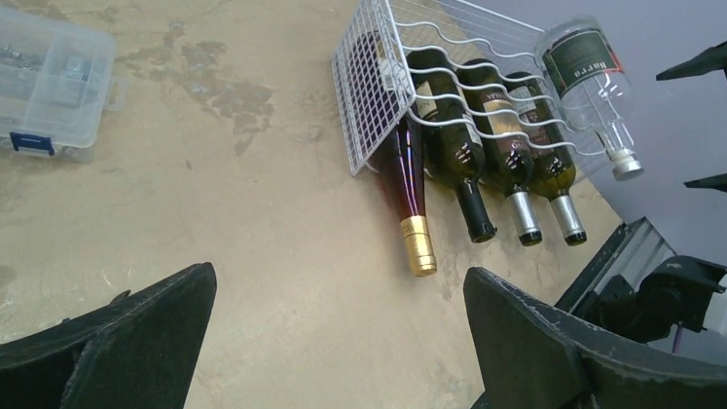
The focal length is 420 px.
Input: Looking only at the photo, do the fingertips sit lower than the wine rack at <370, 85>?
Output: Yes.
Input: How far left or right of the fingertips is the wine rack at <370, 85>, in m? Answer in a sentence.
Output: Compared with the fingertips, the wine rack at <370, 85> sits off to the side by 0.020 meters to the right.
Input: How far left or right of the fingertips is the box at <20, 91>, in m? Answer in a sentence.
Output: Compared with the fingertips, the box at <20, 91> sits off to the side by 0.281 meters to the left.
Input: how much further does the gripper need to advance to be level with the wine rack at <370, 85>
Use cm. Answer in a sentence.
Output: Looking down the gripper's axis, the fingertips are behind the wine rack at <370, 85> by 35.2 centimeters.
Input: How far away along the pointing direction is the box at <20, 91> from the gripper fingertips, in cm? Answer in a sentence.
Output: The approach-axis offset between the TCP and the box at <20, 91> is 22.6 centimeters.
